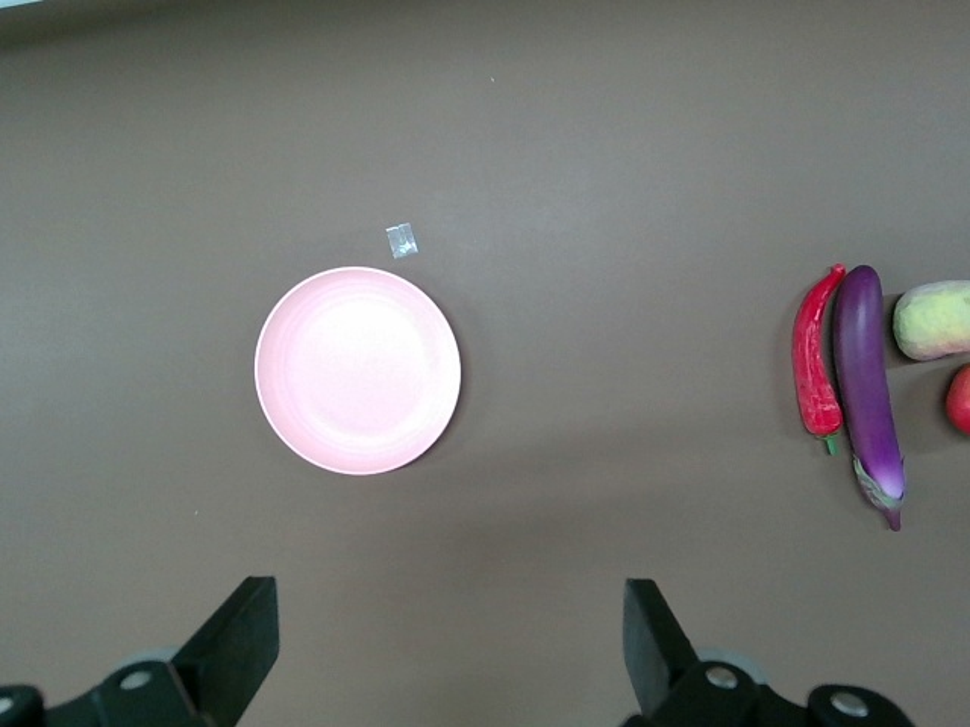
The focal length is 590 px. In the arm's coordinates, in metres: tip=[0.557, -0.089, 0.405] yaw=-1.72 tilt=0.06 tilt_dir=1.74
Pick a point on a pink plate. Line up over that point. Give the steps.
Pink plate: at (358, 364)
Where the gripper would land: (505, 388)
Offset right in the picture ≈ -0.141 m
Offset up in the picture ≈ 0.026 m
Picture right, in the arm's axes = (cos(yaw), sin(yaw)) = (cos(-1.72), sin(-1.72)) = (-0.149, -0.989)
Picture up, in the arm's axes = (-sin(yaw), cos(yaw)) = (0.989, -0.149)
Move = offset right × picture right + offset up × picture up = -0.141 × (-0.149, -0.989) + 0.026 × (0.989, -0.149) = (0.047, 0.136) m
New position = tip + move = (0.557, -0.089) + (0.047, 0.136) = (0.604, 0.047) m
Distance to move = √(0.047² + 0.136²) = 0.144 m
Lined up before moving (within 0.02 m)? 0.144 ≥ 0.02, so no
